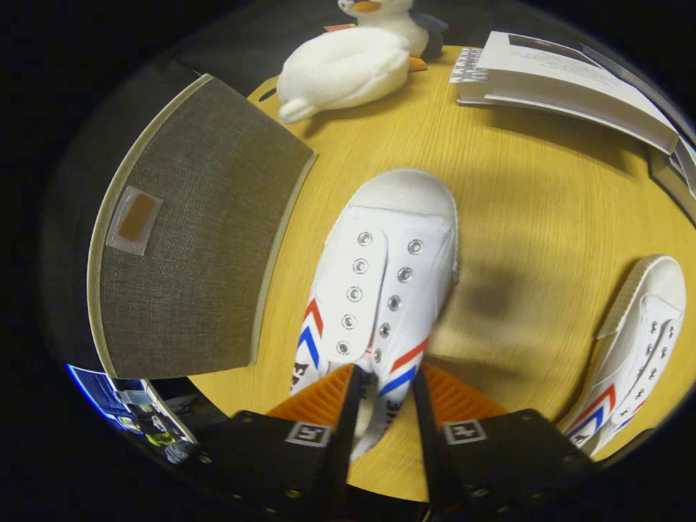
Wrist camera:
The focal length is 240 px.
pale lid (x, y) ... no pale lid in view
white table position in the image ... no white table visible
pixel of the table ... 541,203
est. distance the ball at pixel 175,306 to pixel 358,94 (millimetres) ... not in frame
range to pixel 399,158 (millimetres) ... 198
